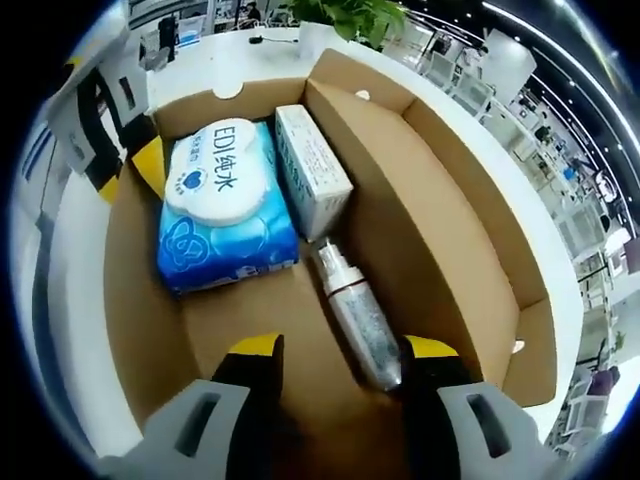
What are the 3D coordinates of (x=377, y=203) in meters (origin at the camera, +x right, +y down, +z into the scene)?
(0.025, -0.024, 0.120)

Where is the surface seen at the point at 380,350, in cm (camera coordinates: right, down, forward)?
(3.0, 7.0, 12.4)

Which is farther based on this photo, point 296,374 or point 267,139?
point 267,139

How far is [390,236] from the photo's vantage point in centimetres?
11.7

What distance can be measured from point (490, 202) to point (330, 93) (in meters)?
0.194

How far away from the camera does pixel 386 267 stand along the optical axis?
12.6cm

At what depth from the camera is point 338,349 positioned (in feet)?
0.478

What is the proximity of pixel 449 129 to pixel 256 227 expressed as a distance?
9.37 inches

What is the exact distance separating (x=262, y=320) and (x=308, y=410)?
3.06 inches

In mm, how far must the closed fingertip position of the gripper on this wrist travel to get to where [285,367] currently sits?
58

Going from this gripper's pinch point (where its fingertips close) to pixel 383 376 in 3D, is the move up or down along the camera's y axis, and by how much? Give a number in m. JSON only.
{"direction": "down", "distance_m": 0.032}

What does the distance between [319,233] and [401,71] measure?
2.821ft

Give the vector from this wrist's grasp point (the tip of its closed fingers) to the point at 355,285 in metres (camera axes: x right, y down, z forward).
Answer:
(0.003, -0.027, 0.013)

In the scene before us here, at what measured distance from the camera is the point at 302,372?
132 mm

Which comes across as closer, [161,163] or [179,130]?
[161,163]

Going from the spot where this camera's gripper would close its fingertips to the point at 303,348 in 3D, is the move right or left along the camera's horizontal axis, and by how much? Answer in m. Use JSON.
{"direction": "left", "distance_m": 0.034}

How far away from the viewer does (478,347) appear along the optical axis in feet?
0.254

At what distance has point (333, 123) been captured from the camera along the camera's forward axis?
5.48 inches

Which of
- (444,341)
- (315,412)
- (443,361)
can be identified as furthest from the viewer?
(315,412)

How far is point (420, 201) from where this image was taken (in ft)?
0.376

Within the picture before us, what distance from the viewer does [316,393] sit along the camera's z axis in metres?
0.126

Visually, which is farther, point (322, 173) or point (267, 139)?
point (267, 139)

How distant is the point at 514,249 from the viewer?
162mm

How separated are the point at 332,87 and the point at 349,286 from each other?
189 mm

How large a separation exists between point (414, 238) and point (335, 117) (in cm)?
10.4

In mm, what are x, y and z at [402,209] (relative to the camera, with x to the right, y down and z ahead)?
(35, -18, 104)

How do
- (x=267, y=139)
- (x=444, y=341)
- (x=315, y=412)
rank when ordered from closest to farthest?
1. (x=444, y=341)
2. (x=315, y=412)
3. (x=267, y=139)
